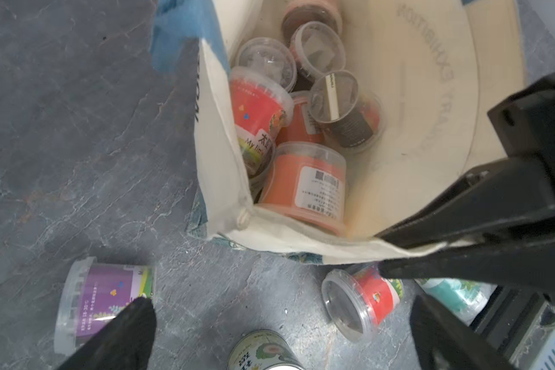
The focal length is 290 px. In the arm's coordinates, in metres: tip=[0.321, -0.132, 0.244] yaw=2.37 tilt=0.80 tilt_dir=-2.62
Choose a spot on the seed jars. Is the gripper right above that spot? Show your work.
Seed jars: pixel (307, 186)
Spot straight below the gripper: (222, 260)
Offset right in the image ≈ 0.048 m
Offset up in the image ≈ 0.057 m
Image right, in the arm's axes = (cos(yaw), sin(yaw)) = (cos(2.37), sin(2.37)) = (-0.717, 0.697)
Image up, in the arm's axes = (-sin(yaw), cos(yaw)) = (-0.697, -0.717)
Move = offset right × image right + offset up × image up = 0.048 × (-0.717, 0.697) + 0.057 × (-0.697, -0.717) = (-0.074, -0.007) m
Target = tip + move = (0.321, -0.132) + (-0.074, -0.007) = (0.247, -0.139) m
Length of the move = √((-0.074)² + (-0.007)²) = 0.074 m
Lined up (within 0.02 m)? 0.074 ≥ 0.02, so no
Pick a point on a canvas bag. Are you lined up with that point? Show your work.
Canvas bag: pixel (429, 66)
Spot straight below the gripper: (222, 260)
Offset right in the image ≈ 0.153 m
Offset up in the image ≈ 0.155 m
Image right, in the arm's axes = (cos(yaw), sin(yaw)) = (cos(2.37), sin(2.37)) = (-0.717, 0.697)
Image up, in the arm's axes = (-sin(yaw), cos(yaw)) = (-0.697, -0.717)
Move = offset right × image right + offset up × image up = 0.153 × (-0.717, 0.697) + 0.155 × (-0.697, -0.717) = (-0.218, -0.004) m
Target = tip + move = (0.321, -0.132) + (-0.218, -0.004) = (0.103, -0.136) m
Length of the move = √((-0.218)² + (-0.004)²) = 0.218 m
Lined up (within 0.02 m)? 0.218 ≥ 0.02, so no
